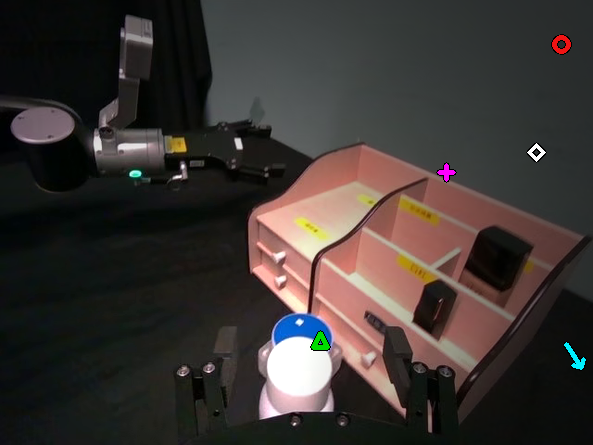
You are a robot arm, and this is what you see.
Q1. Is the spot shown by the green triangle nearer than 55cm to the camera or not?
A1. yes

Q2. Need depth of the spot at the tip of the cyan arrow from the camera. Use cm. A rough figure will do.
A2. 36cm

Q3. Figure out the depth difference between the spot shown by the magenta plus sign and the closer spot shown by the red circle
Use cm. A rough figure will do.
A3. 16cm

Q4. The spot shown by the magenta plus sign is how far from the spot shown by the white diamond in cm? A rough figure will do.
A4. 13cm

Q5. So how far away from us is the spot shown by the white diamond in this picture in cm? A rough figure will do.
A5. 46cm

